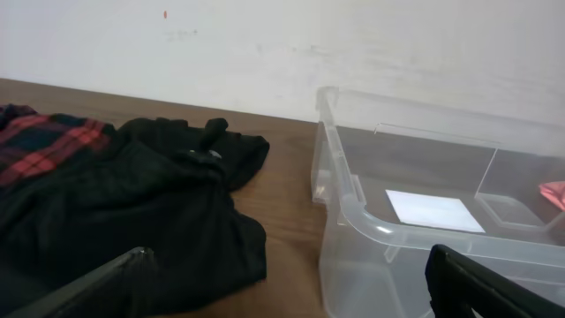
If this photo were printed and then turned round through a full circle, which side would the container located at column 403, row 146 be on, right or left? Format: JSON

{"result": "right"}

With col = 1 - int(2 * x / width), which index would the dark garment located at column 142, row 197 get, column 0 or column 1? Format: JSON

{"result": "column 1"}

